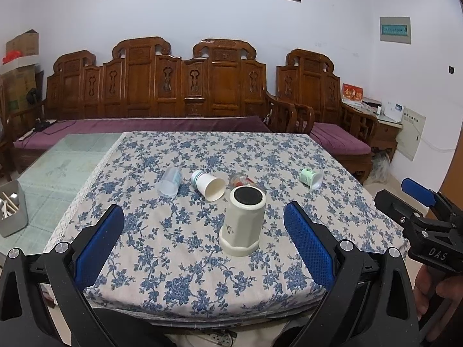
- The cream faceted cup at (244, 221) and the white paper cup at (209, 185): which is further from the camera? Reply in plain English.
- Looking at the cream faceted cup at (244, 221) and the white paper cup at (209, 185), the one further back is the white paper cup.
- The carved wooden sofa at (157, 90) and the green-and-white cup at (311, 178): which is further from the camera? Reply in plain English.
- Looking at the carved wooden sofa at (157, 90) and the green-and-white cup at (311, 178), the one further back is the carved wooden sofa.
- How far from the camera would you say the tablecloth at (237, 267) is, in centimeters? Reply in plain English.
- The estimated depth of the tablecloth at (237, 267) from the camera is 34.4 centimeters.
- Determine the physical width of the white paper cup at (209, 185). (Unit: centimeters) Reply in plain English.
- The white paper cup at (209, 185) measures 6.1 centimeters across.
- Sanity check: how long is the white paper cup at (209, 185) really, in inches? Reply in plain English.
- The longest visible dimension of the white paper cup at (209, 185) is 4.0 inches.
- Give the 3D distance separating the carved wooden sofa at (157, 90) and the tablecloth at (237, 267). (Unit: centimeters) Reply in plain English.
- Going straight from the carved wooden sofa at (157, 90) to the tablecloth at (237, 267) covers 148.3 centimeters.
